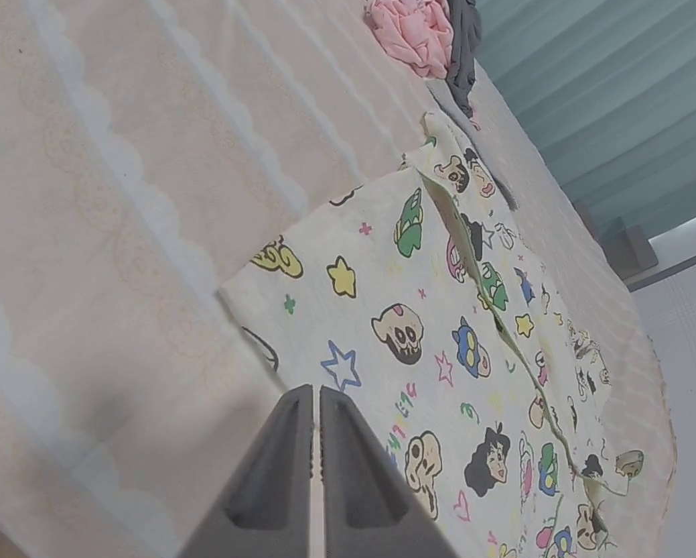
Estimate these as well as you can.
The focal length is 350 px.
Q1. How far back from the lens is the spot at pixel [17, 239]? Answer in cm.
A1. 8.8 cm

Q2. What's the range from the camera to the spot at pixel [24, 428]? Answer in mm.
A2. 81 mm

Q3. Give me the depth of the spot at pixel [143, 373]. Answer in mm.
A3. 112 mm

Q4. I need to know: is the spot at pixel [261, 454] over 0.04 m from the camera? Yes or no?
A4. Yes

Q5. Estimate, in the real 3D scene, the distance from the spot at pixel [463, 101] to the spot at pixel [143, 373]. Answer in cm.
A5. 56.8 cm

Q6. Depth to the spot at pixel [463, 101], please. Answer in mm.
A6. 504 mm

